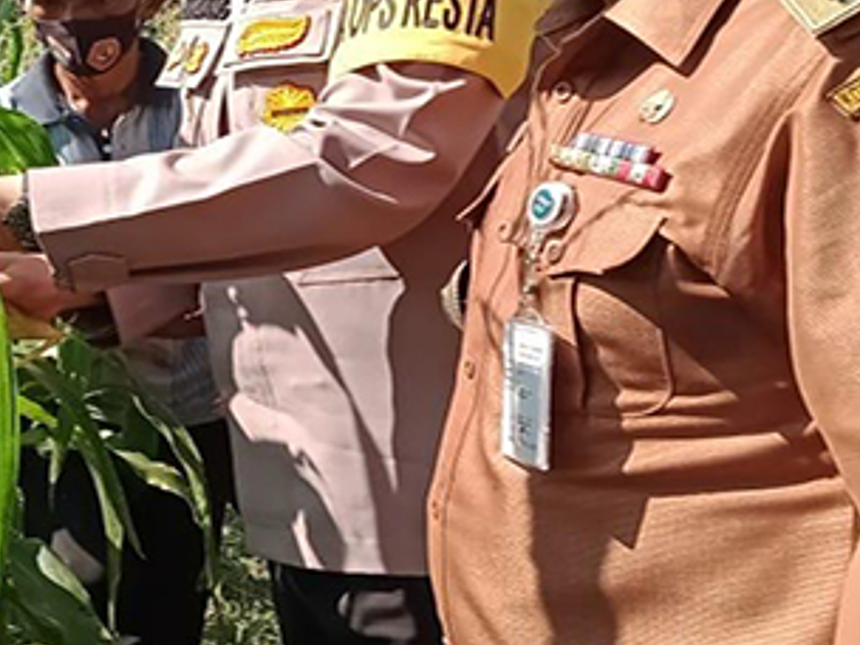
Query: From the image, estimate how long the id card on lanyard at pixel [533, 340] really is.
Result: Probably 0.18 meters.
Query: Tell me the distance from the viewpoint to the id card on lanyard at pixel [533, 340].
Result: 1.79 meters.
